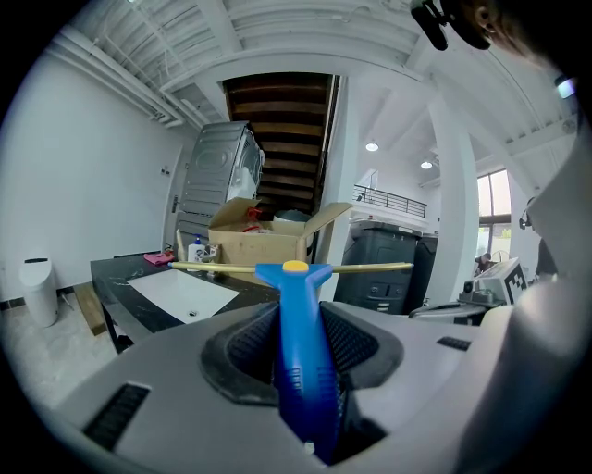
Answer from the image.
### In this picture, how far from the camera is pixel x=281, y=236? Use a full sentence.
From where the picture was taken, pixel x=281, y=236 is about 61cm away.

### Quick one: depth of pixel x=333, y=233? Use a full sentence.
The range from the camera to pixel x=333, y=233 is 85cm.

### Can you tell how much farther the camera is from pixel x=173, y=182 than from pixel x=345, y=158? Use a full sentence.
Pixel x=173, y=182 sits deeper in the scene than pixel x=345, y=158, by 113cm.

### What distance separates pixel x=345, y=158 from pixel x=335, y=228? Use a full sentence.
The segment joining pixel x=345, y=158 and pixel x=335, y=228 has a length of 47cm.

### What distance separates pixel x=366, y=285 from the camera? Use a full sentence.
From where the picture was taken, pixel x=366, y=285 is about 91cm away.

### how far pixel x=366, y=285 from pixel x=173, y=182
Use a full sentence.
Pixel x=366, y=285 and pixel x=173, y=182 sit about 322cm from each other.

